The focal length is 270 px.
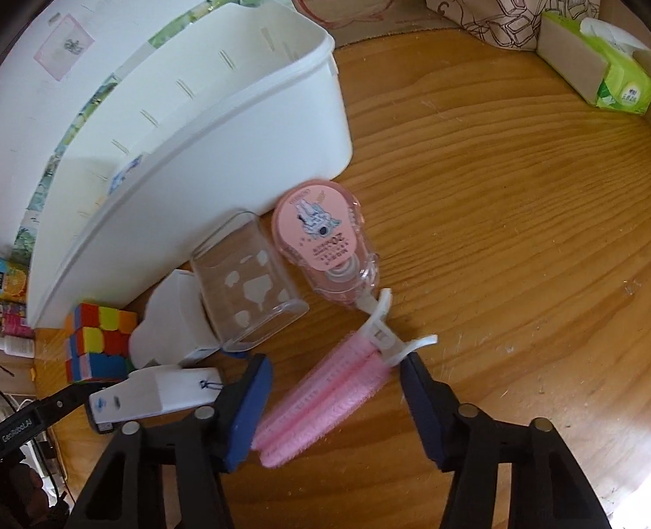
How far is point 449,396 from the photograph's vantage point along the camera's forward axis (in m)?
0.076

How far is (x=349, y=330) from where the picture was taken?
0.433ft

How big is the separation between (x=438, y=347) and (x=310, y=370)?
66 mm

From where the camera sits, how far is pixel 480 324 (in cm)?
11.4

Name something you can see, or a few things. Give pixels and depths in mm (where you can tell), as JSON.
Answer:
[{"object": "clear case", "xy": [245, 280]}, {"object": "pink tape dispenser", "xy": [325, 246], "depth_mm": 129}, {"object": "green tissue pack", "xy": [604, 75]}]

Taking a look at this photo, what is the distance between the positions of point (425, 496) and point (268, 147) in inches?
7.44

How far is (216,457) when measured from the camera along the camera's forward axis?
0.058 metres

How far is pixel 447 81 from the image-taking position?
161mm

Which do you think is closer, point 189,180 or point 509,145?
point 189,180

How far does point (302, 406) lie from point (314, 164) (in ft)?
0.392

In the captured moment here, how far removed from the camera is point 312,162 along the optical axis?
0.435ft

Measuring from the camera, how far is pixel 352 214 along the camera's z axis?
0.428 ft

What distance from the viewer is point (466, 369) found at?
0.110 m

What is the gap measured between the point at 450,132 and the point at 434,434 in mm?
168

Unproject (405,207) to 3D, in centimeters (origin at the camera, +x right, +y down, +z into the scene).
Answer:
(4.3, -3.2, 14.2)

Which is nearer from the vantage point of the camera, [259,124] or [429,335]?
[259,124]

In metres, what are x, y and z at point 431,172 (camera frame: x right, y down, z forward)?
(0.061, -0.055, 0.143)
